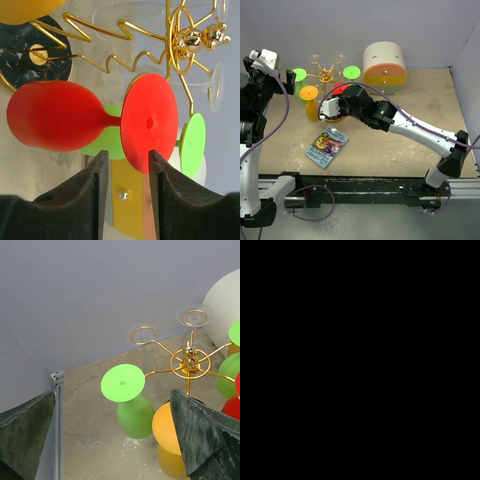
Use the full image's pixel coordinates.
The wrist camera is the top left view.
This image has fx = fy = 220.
In this image, the depth of the surface at [39, 104] is roughly 20.5 cm.
The surface at [114, 128] lies at a distance from the surface at [234, 172] of about 44.2 cm.
Of the surface at [114, 128] and the surface at [114, 219], the camera is farther from the surface at [114, 219].
Relative to the camera, the surface at [234, 172] sits at a depth of 56.6 cm.
The camera's distance to the surface at [39, 139] comes out to 21.4 cm.
